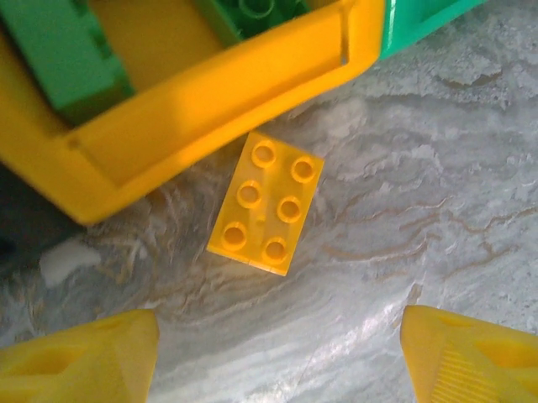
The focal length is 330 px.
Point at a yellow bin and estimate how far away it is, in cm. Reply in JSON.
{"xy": [210, 92], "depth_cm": 9.9}
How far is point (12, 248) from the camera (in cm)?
9.5
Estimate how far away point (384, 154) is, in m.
0.16
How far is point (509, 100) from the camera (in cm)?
17.3
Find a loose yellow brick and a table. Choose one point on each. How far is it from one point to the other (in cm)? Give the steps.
Loose yellow brick: at (265, 204), depth ≈ 12.4 cm
Table: at (420, 210), depth ≈ 15.9 cm
Gap across the image ≈ 7.4 cm
Depth gap = 15.9 − 12.4 = 3.5 cm
Distance = √(gap across the image² + depth gap²) = √(7.4² + 3.5²) = 8.2 cm
